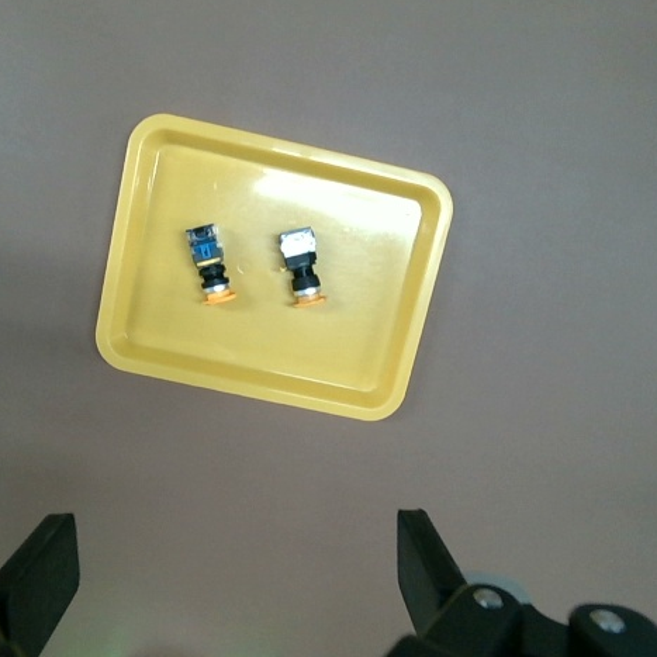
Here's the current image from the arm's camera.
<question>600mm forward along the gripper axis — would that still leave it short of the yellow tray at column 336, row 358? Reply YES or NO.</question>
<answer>NO</answer>
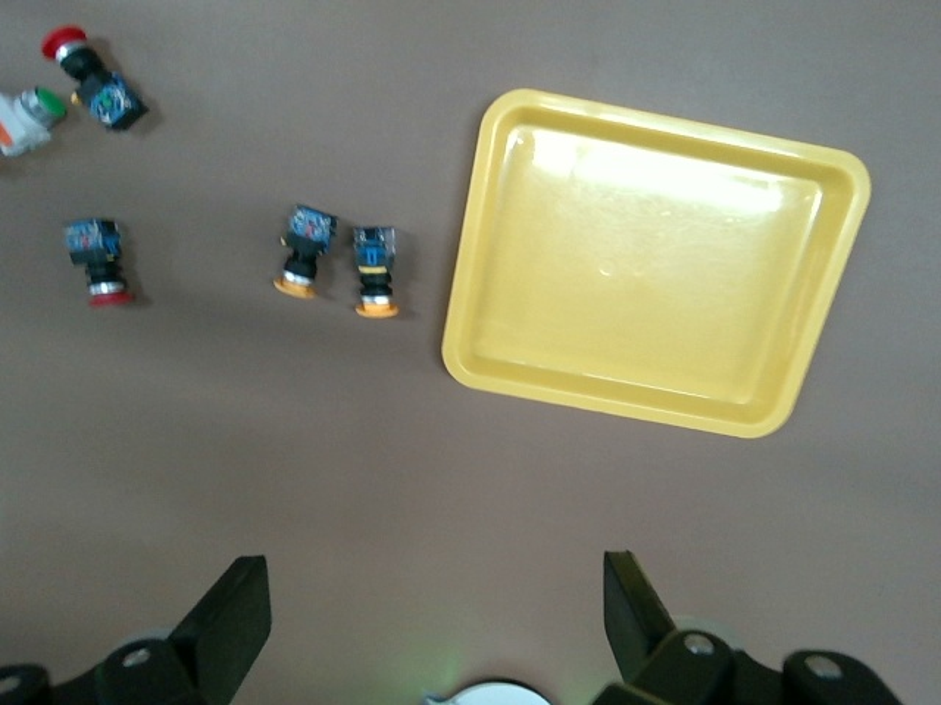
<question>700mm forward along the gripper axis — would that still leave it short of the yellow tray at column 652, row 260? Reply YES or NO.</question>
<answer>NO</answer>
